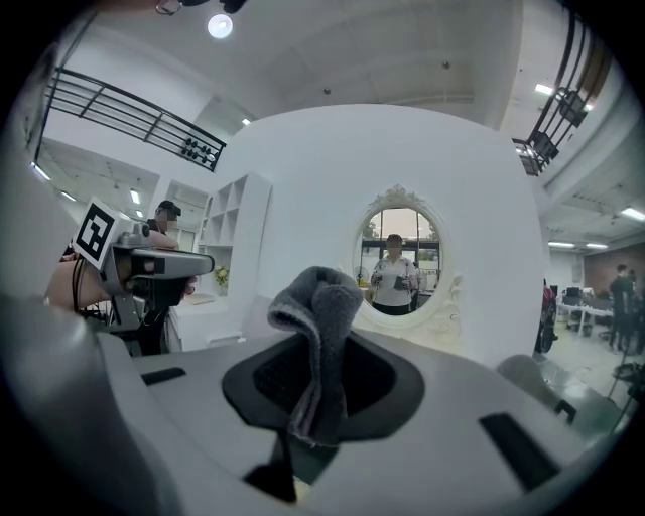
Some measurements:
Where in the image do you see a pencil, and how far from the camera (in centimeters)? Not in frame
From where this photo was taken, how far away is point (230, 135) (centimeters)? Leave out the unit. 271.4
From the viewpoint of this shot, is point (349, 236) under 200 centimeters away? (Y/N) Y
